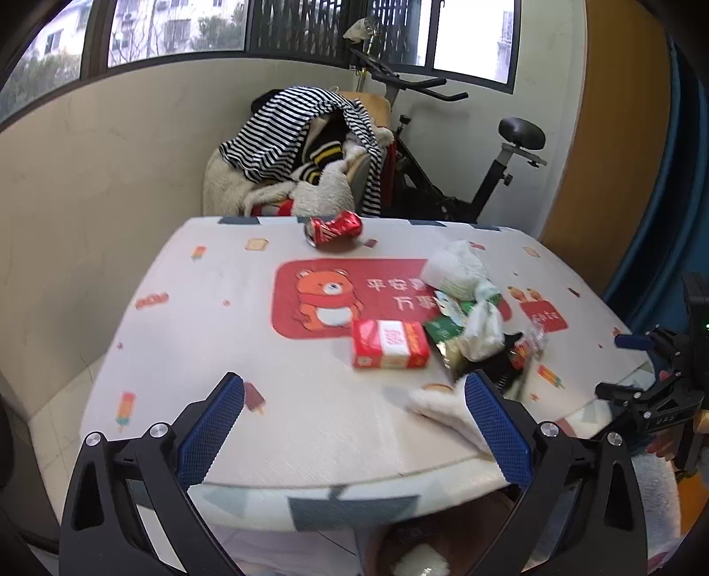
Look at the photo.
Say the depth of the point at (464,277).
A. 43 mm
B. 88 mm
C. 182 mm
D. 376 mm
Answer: D
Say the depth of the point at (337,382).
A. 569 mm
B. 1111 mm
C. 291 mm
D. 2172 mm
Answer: C
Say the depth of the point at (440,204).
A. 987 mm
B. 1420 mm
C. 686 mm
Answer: A
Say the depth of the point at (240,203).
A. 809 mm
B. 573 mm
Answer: A
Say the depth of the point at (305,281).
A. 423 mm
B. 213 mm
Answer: A
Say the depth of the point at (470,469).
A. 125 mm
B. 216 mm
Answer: B
